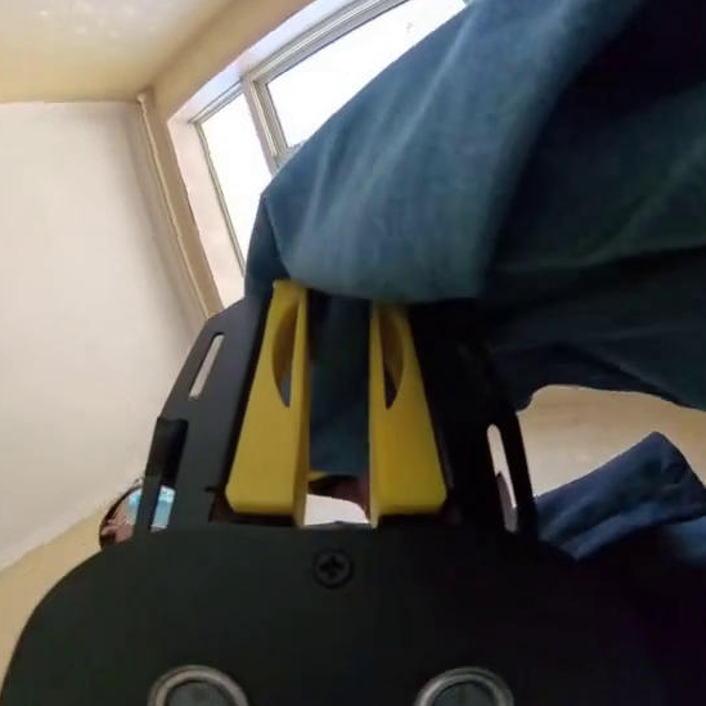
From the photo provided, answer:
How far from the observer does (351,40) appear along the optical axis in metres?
1.589

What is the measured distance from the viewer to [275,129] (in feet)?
6.810

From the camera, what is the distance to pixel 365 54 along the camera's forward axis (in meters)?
1.607

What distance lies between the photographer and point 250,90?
193.5cm

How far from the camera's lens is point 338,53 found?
65.40 inches

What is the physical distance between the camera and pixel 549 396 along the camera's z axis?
5.774 feet
